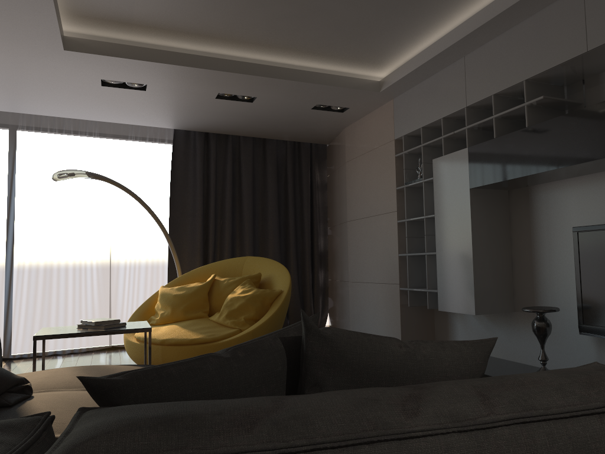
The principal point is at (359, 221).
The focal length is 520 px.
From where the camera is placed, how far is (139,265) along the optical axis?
6.16m

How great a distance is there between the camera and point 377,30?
3.99m

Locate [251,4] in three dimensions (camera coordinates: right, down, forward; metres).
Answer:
(-0.74, -1.48, 3.55)

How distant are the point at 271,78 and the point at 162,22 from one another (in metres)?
0.98

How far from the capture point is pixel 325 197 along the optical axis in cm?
706

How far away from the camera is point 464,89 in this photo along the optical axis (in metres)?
4.05

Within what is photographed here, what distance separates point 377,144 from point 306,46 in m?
1.42

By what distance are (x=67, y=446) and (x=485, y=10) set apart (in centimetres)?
353

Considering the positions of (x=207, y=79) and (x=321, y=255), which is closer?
(x=207, y=79)

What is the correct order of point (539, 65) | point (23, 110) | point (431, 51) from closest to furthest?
point (539, 65), point (431, 51), point (23, 110)

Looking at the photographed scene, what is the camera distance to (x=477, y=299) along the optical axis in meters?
3.93

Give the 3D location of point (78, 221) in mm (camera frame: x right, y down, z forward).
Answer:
(-3151, 2, 5832)

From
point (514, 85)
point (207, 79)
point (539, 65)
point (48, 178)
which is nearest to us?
point (539, 65)

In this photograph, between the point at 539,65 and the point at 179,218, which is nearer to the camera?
the point at 539,65

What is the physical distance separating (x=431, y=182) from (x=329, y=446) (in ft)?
13.1

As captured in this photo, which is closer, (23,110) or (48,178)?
(23,110)

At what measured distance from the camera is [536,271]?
3.87m

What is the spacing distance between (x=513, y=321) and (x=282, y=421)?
3606mm

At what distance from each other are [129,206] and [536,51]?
4775 mm

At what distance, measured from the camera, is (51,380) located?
7.31 feet

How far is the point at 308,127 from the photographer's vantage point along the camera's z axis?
6080 millimetres

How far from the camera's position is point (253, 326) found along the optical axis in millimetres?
4044

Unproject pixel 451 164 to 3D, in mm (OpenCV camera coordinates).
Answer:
(744, -462, 4199)
